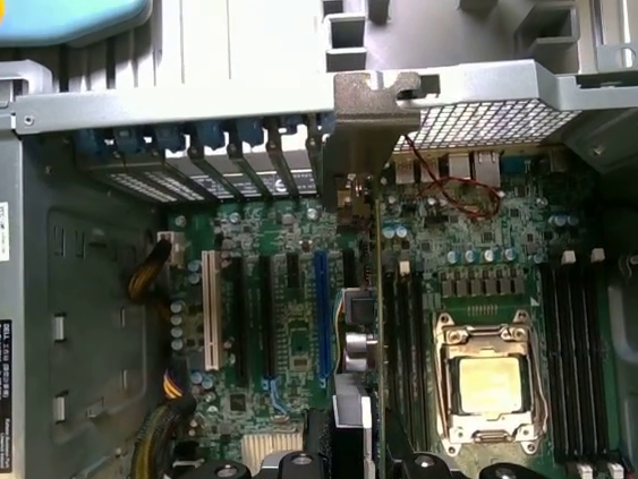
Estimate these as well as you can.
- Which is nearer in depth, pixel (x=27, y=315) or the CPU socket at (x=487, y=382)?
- It's pixel (x=27, y=315).
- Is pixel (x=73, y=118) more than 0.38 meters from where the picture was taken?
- nope
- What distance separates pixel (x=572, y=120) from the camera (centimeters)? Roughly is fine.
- It's roughly 26 centimeters from the lens.
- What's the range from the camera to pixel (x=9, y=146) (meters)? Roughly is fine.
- I'd estimate 0.19 meters.
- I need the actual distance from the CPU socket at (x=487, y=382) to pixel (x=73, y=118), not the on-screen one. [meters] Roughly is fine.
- Approximately 0.30 meters.
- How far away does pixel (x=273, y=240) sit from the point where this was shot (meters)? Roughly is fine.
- It's roughly 0.34 meters from the lens.
